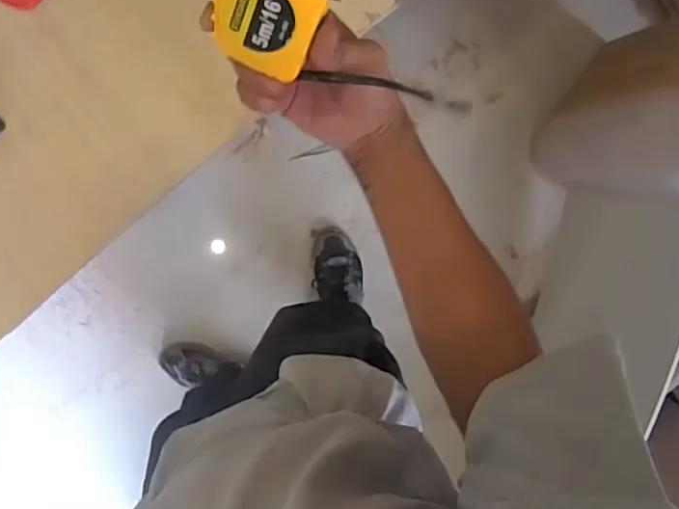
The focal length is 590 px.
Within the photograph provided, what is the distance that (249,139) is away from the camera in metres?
1.407

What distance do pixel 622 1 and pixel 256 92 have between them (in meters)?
1.418

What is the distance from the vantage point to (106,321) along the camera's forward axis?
1.460m

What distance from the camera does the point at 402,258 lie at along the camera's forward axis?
1.461 ft

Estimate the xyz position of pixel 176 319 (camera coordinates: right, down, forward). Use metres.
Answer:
(-0.413, 0.166, 1.460)

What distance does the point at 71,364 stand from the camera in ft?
4.804

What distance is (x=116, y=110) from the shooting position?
595 millimetres

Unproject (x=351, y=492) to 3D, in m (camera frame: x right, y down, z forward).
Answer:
(0.012, 0.149, 0.353)

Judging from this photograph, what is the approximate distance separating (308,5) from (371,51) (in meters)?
0.068

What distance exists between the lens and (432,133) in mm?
1398

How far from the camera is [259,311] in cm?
142.6

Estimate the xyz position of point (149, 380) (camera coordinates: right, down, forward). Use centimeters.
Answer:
(-48.0, 32.9, 144.1)

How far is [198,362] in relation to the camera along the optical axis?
54.55 inches

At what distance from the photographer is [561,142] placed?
1.265 metres
